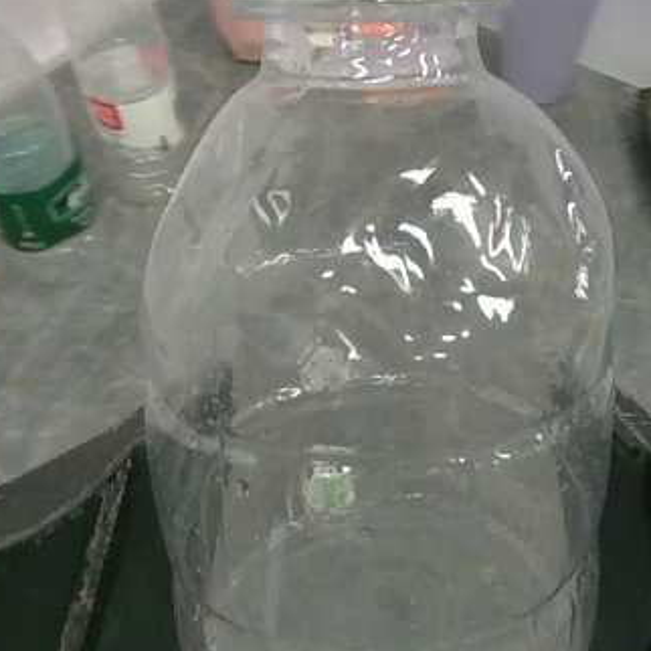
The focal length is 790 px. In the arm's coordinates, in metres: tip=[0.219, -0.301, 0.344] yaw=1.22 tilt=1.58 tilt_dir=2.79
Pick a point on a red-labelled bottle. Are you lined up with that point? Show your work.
Red-labelled bottle: pixel (130, 89)
Where the gripper would land if lowered straight down: (397, 382)
Offset right in the picture ≈ -0.179 m
Offset up in the picture ≈ 0.359 m
Picture right, in the arm's axes = (cos(yaw), sin(yaw)) = (cos(1.22), sin(1.22)) = (0.344, 0.939)
Picture up, in the arm's axes = (-sin(yaw), cos(yaw)) = (-0.939, 0.344)
Move = offset right · picture right + offset up · picture up = -0.179 · (0.344, 0.939) + 0.359 · (-0.939, 0.344) = (-0.399, -0.045) m
New position = tip + move = (0.219, -0.301) + (-0.399, -0.045) = (-0.180, -0.346) m
Length of the move = √((-0.399)² + (-0.045)²) = 0.402 m
Lined up (within 0.02 m)? 0.402 ≥ 0.02, so no
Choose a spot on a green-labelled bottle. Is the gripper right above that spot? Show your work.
Green-labelled bottle: pixel (19, 170)
Where the gripper would land if lowered straight down: (397, 382)
Offset right in the picture ≈ -0.228 m
Offset up in the picture ≈ 0.277 m
Picture right, in the arm's axes = (cos(yaw), sin(yaw)) = (cos(1.22), sin(1.22)) = (0.344, 0.939)
Picture up, in the arm's axes = (-sin(yaw), cos(yaw)) = (-0.939, 0.344)
Move = offset right · picture right + offset up · picture up = -0.228 · (0.344, 0.939) + 0.277 · (-0.939, 0.344) = (-0.339, -0.119) m
New position = tip + move = (0.219, -0.301) + (-0.339, -0.119) = (-0.120, -0.420) m
Length of the move = √((-0.339)² + (-0.119)²) = 0.359 m
Lined up (within 0.02 m)? 0.359 ≥ 0.02, so no
